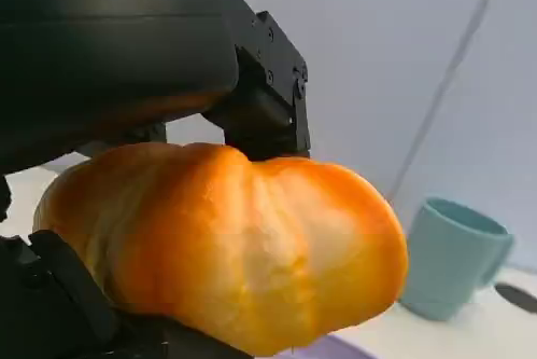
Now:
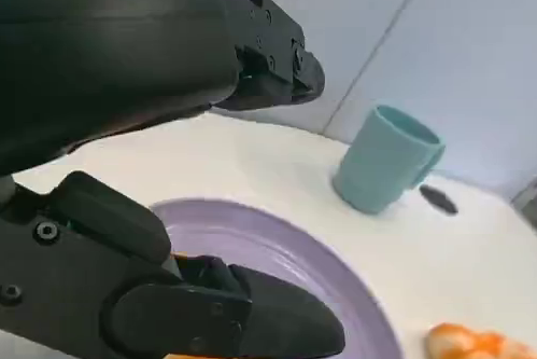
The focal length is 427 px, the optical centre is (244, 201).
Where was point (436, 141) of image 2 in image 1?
[502, 232]
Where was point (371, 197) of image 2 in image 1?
[438, 302]
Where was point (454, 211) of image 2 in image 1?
out of view
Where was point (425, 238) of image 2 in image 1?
[512, 347]
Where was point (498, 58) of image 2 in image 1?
out of view
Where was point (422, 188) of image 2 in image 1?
[497, 285]
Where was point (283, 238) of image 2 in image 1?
[335, 358]
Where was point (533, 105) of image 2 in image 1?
out of view
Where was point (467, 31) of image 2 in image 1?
[514, 115]
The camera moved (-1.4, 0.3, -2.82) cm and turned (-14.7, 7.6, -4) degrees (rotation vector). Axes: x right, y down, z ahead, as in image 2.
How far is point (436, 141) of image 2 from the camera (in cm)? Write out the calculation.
Match in image 1: (502, 232)
Lens distortion: small
Without the rotation = (502, 232) rotated by (14.7, -7.6, 4) degrees = (433, 138)
Parallax in x = 433 - 436 = -3 px, too small to triangulate
Depth ~ 48.3 cm
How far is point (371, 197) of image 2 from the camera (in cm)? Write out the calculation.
Match in image 1: (438, 302)
Lens distortion: small
Without the rotation = (438, 302) rotated by (14.7, -7.6, 4) degrees = (365, 199)
Parallax in x = 365 - 371 = -6 px, too small to triangulate
Depth ~ 48.5 cm
